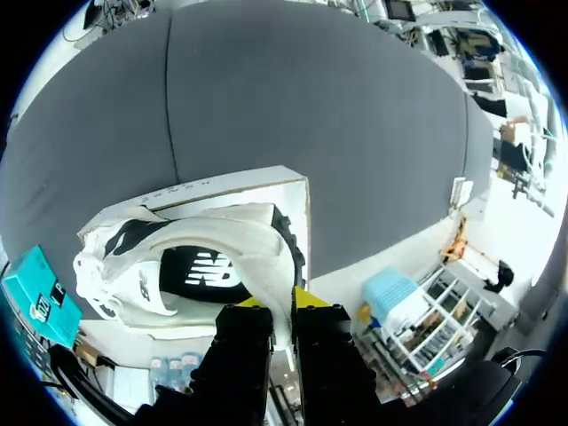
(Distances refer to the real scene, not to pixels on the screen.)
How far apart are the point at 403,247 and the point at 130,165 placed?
2.628 m

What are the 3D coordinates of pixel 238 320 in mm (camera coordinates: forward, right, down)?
(76, -22, 48)

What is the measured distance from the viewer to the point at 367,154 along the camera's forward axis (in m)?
0.385

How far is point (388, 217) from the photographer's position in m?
0.494

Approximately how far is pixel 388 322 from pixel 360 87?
220.1 centimetres

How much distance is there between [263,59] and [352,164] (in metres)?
0.283

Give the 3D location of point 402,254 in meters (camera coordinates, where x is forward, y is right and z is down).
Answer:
(2.126, 1.582, 0.488)

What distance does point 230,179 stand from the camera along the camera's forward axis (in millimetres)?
265

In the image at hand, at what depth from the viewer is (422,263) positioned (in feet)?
8.416

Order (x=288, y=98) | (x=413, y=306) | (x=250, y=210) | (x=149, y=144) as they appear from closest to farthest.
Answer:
(x=250, y=210) < (x=149, y=144) < (x=288, y=98) < (x=413, y=306)

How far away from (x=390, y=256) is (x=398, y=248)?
15.9 centimetres

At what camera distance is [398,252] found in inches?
81.28

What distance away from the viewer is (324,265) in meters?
0.477

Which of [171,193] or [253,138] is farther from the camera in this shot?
[253,138]

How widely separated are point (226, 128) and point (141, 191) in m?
0.189

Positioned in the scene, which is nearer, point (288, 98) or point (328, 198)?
point (288, 98)

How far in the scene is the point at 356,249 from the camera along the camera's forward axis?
49.6 cm

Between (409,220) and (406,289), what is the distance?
5.477ft

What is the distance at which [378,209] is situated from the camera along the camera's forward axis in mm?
464

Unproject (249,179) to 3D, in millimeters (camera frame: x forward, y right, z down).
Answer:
(259, -49, -54)

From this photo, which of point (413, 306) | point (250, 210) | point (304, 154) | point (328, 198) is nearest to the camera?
point (250, 210)

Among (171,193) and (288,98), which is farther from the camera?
(288,98)

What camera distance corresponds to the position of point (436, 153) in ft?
1.568
